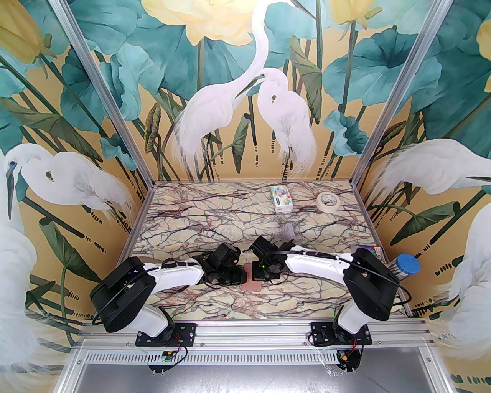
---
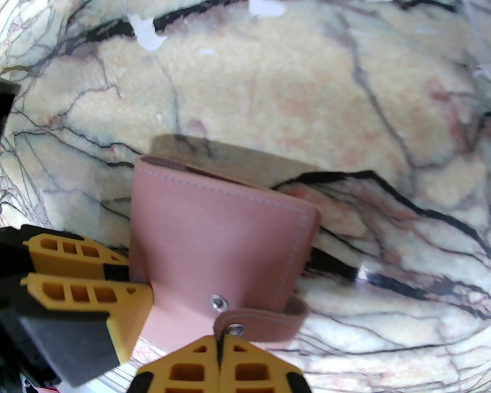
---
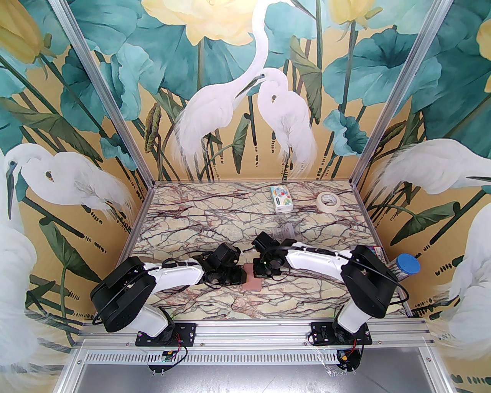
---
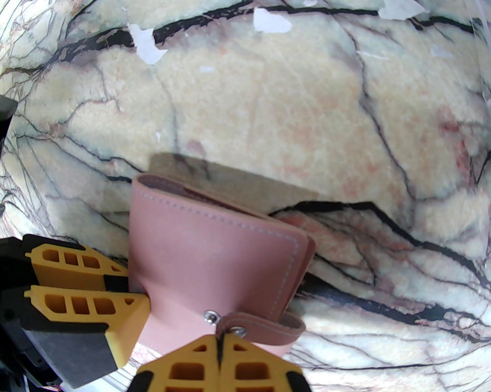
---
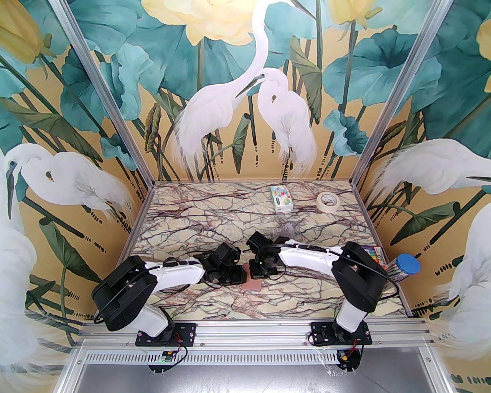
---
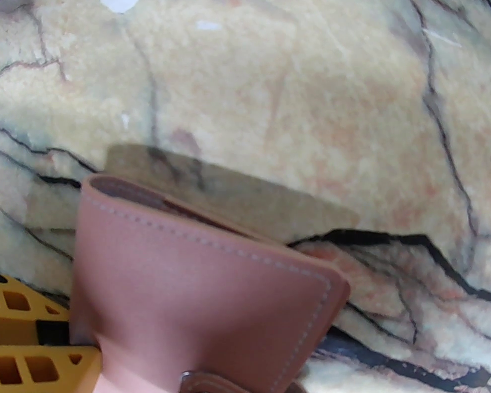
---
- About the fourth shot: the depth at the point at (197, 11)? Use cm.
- About 8.6 cm from the camera.
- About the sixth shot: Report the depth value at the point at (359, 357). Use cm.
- The camera is 9.4 cm from the point at (359, 357).
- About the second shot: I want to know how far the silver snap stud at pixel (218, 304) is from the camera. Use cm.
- Estimated at 10.0 cm.
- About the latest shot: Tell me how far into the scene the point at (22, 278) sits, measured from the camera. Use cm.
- The camera is 11.4 cm from the point at (22, 278).
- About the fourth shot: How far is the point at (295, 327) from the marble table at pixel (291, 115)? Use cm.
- It comes to 8.6 cm.
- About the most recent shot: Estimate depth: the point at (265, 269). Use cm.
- The depth is 7.6 cm.
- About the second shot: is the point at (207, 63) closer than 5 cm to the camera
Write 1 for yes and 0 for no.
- 0
